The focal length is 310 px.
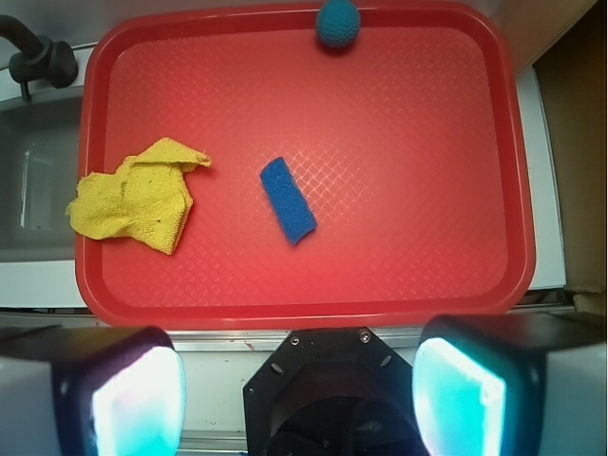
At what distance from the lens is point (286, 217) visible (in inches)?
12.64

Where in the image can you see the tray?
(304, 313)

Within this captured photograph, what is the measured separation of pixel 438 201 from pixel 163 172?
0.289 metres

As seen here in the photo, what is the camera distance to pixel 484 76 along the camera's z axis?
1.115ft

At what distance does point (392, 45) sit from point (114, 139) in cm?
33.0

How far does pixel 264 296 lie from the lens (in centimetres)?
32.1

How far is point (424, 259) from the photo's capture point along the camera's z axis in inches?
12.68

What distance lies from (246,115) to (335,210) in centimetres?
14.1

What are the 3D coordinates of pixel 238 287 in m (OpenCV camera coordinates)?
(-0.051, 0.056, 0.322)

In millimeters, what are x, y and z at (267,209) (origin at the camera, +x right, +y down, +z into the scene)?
(-22, -24, 329)

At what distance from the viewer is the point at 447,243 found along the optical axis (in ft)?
1.062

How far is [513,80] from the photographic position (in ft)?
1.056

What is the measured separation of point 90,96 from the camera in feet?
1.113

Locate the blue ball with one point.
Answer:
[338,23]

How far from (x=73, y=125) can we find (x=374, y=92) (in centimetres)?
36.0

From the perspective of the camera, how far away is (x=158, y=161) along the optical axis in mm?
316
